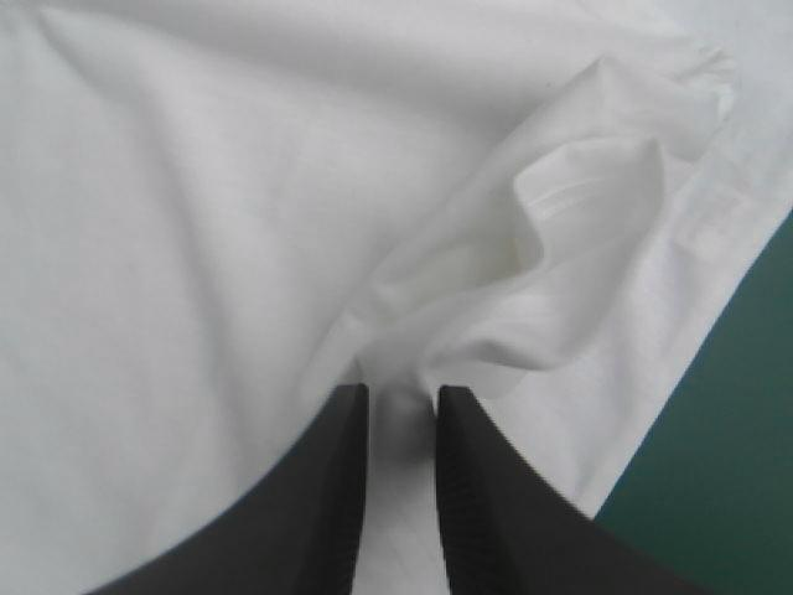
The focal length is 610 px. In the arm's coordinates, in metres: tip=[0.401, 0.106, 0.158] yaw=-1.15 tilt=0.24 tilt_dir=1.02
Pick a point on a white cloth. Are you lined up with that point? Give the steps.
White cloth: pixel (268, 201)
Spot straight below the gripper: (431, 331)
Gap right in the picture ~ -0.052 m
Gap up in the picture ~ 0.040 m
Picture right, in the arm's axes = (cos(yaw), sin(yaw)) = (cos(-1.15), sin(-1.15)) = (0.408, -0.913)
Picture up, in the arm's axes = (-sin(yaw), cos(yaw)) = (0.913, 0.408)
Move = gap right * picture right + gap up * picture up = -0.052 * (0.408, -0.913) + 0.040 * (0.913, 0.408) = (0.015, 0.064) m
New position = tip + move = (0.401, 0.106) + (0.015, 0.064) = (0.416, 0.170) m
Distance to move = sqrt(0.015**2 + 0.064**2) = 0.066 m
Lined up (within 0.02 m)? 0.066 >= 0.02, so no
